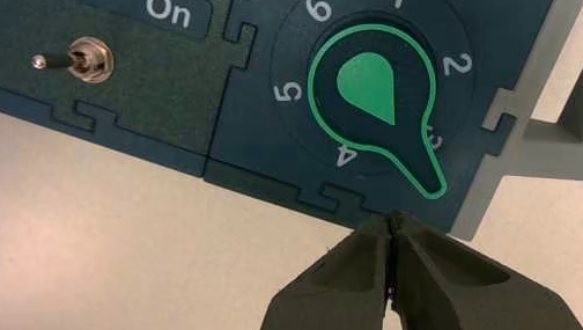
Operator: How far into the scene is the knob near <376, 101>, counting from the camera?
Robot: 0.158 m
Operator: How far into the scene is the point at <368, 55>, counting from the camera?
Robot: 0.153 m
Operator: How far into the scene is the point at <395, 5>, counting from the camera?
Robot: 0.166 m
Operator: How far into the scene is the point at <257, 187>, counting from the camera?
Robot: 0.199 m
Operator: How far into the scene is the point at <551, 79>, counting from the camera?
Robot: 0.248 m
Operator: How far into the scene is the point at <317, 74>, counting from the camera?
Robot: 0.160 m
